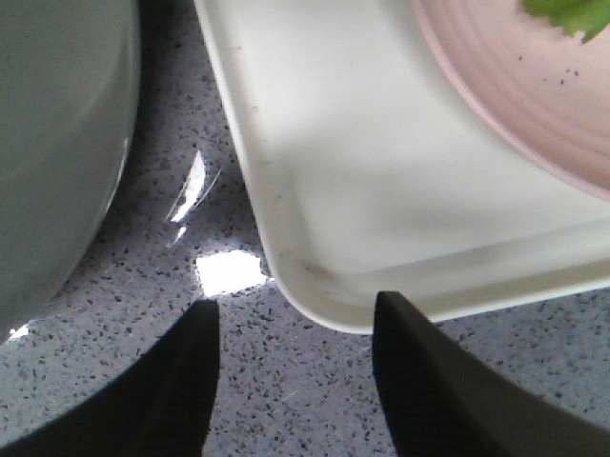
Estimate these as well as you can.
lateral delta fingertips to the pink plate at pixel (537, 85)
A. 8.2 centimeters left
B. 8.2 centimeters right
B

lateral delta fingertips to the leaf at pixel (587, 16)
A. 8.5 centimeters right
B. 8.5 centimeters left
A

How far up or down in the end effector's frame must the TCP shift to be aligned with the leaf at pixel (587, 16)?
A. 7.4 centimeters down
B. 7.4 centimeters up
B

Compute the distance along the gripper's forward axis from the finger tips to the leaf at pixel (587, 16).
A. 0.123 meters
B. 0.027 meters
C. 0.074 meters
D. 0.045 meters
D

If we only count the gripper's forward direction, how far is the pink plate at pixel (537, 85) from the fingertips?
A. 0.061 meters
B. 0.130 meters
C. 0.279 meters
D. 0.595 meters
A

